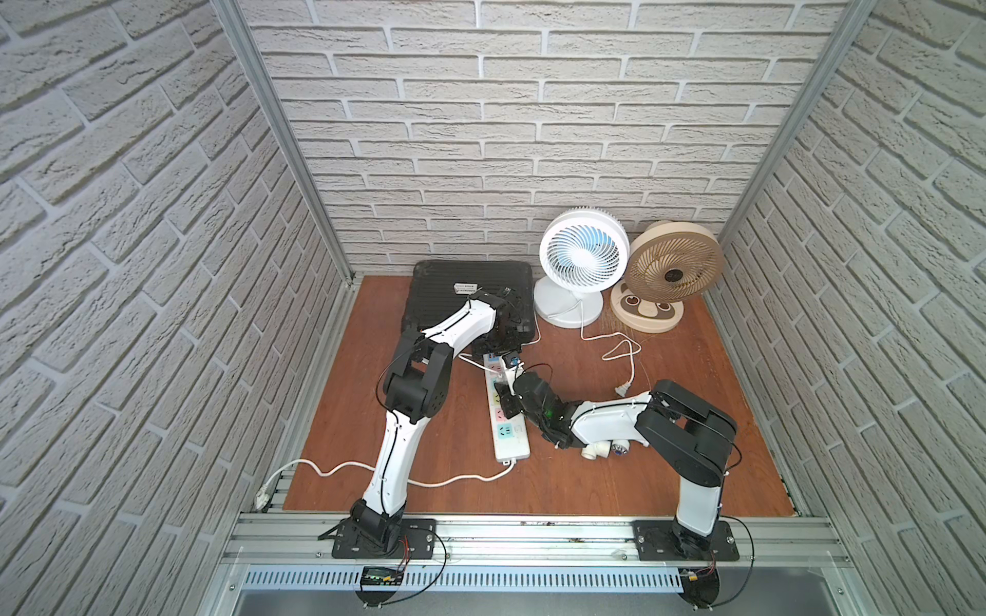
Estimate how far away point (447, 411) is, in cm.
93.5
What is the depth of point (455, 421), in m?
0.92
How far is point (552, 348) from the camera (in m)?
1.06
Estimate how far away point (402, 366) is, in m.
0.61
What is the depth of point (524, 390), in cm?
71.0
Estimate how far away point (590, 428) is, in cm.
63.9
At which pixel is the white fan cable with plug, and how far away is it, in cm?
(623, 391), 94.3 cm
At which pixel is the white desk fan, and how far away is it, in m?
(582, 260), 0.938 m
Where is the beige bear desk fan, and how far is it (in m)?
(670, 264), 0.920 m
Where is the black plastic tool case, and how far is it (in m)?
(436, 287), 1.088 m
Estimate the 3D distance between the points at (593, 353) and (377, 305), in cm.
66.7
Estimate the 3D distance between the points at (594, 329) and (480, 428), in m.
0.44
